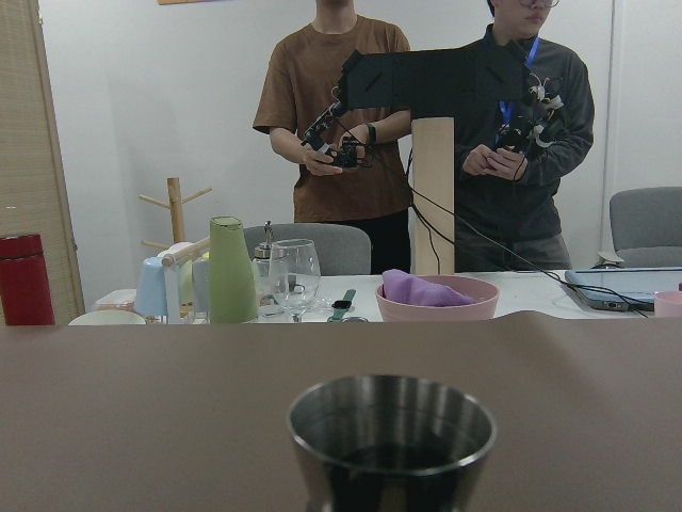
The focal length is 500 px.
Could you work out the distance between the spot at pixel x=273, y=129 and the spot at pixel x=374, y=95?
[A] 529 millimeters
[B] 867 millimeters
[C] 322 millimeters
A
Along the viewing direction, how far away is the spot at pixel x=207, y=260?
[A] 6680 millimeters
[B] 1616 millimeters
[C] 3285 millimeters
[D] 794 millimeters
D
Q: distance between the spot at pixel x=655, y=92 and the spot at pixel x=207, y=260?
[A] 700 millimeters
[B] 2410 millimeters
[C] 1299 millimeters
B
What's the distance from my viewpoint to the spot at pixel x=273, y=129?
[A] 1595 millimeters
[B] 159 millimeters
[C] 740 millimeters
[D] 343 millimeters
A
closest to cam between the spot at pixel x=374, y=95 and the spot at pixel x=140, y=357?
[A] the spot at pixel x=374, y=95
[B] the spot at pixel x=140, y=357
B
